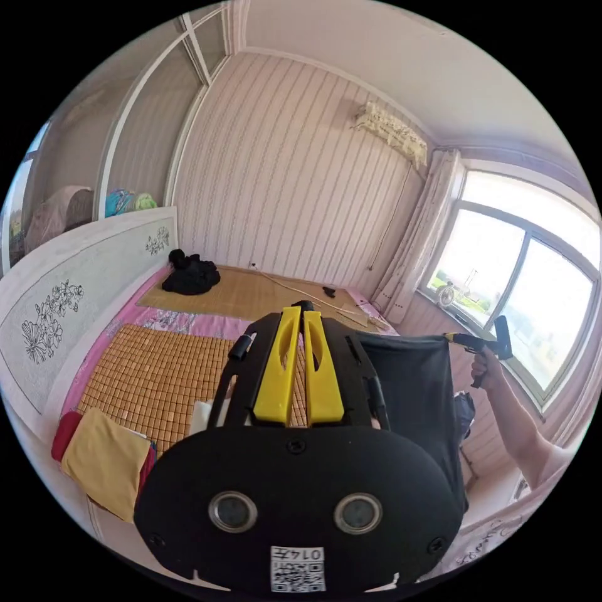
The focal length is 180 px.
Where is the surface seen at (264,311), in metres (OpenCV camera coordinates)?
(-0.286, 0.023, 1.270)

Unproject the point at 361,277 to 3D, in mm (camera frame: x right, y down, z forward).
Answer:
(763, -403, 2221)

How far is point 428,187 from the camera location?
1.574 m

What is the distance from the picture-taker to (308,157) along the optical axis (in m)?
1.374

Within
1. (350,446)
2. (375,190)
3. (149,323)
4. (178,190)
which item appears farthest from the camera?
(375,190)

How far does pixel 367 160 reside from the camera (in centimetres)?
145.9

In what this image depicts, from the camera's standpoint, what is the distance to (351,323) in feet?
4.765

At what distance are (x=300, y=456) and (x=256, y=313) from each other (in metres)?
1.225

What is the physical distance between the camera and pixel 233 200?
4.812ft

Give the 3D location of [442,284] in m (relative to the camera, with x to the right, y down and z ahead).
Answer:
(1.711, -0.293, 1.760)

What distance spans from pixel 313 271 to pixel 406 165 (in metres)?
1.835

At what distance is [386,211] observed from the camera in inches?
71.19

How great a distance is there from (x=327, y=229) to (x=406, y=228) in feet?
3.634

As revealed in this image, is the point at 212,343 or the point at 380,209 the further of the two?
the point at 380,209

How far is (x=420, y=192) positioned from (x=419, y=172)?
0.914 ft

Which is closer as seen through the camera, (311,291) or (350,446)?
(350,446)

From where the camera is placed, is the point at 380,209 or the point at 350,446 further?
the point at 380,209

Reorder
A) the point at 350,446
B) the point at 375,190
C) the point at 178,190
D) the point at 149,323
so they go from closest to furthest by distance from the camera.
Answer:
the point at 350,446, the point at 149,323, the point at 178,190, the point at 375,190

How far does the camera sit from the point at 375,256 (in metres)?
2.105

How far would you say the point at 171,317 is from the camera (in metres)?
0.917

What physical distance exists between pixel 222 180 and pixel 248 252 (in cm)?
79.4

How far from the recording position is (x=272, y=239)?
1752 millimetres

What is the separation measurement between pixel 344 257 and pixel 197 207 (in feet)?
5.654
